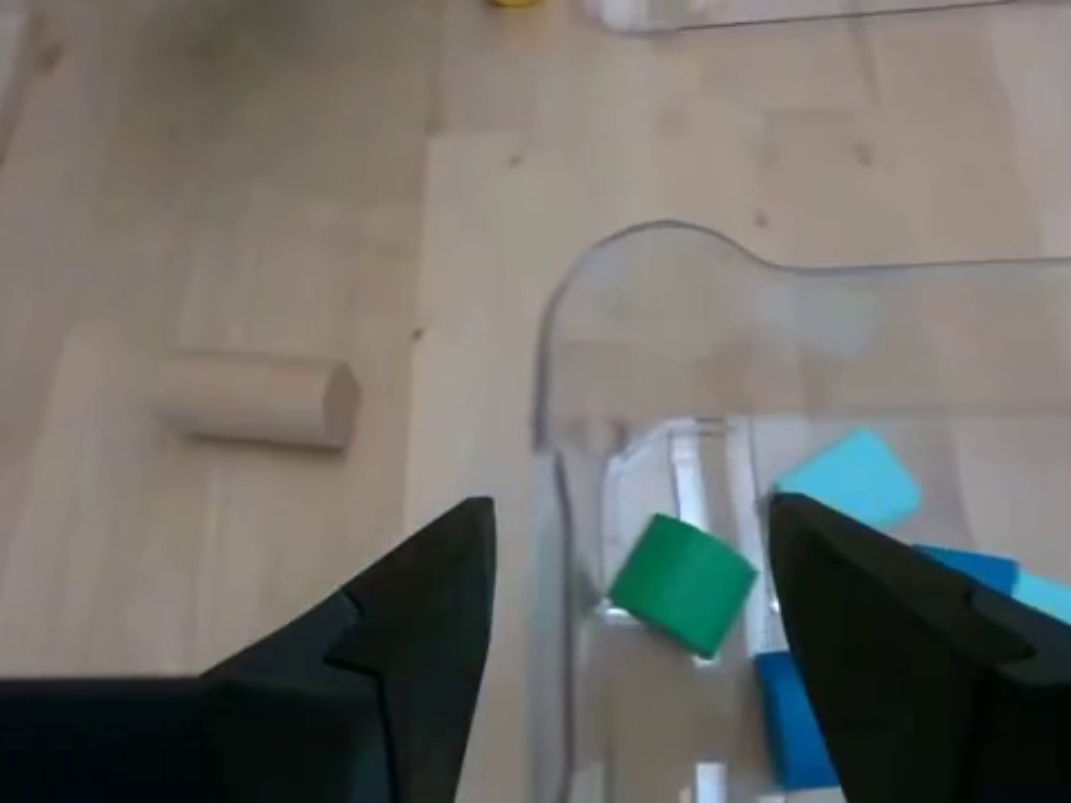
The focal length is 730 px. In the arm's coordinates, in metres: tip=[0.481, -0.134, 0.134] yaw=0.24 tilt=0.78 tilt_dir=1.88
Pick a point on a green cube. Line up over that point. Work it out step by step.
Green cube: pixel (681, 587)
Spot straight below the gripper: (623, 634)
Offset right in the picture ≈ 0.017 m
Offset up in the picture ≈ 0.011 m
Picture right, in the arm's axes = (cos(yaw), sin(yaw)) = (cos(0.24), sin(0.24)) = (0.971, 0.238)
Picture up, in the arm's axes = (-sin(yaw), cos(yaw)) = (-0.238, 0.971)
Move = offset right · picture right + offset up · picture up = 0.017 · (0.971, 0.238) + 0.011 · (-0.238, 0.971) = (0.014, 0.015) m
Goal = tip + move = (0.481, -0.134) + (0.014, 0.015) = (0.495, -0.119) m
Distance to move = √(0.014² + 0.015²) = 0.021 m
Lined up to begin with (within 0.02 m)? 0.021 ≥ 0.02, so no
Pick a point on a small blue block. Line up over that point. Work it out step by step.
Small blue block: pixel (855, 478)
Spot straight below the gripper: (623, 634)
Offset right in the picture ≈ 0.072 m
Offset up in the picture ≈ 0.043 m
Picture right, in the arm's axes = (cos(yaw), sin(yaw)) = (cos(0.24), sin(0.24)) = (0.971, 0.238)
Picture up, in the arm's axes = (-sin(yaw), cos(yaw)) = (-0.238, 0.971)
Move = offset right · picture right + offset up · picture up = 0.072 · (0.971, 0.238) + 0.043 · (-0.238, 0.971) = (0.060, 0.059) m
Goal = tip + move = (0.481, -0.134) + (0.060, 0.059) = (0.541, -0.075) m
Distance to move = √(0.060² + 0.059²) = 0.084 m
Lined up to begin with (within 0.02 m)? 0.084 ≥ 0.02, so no
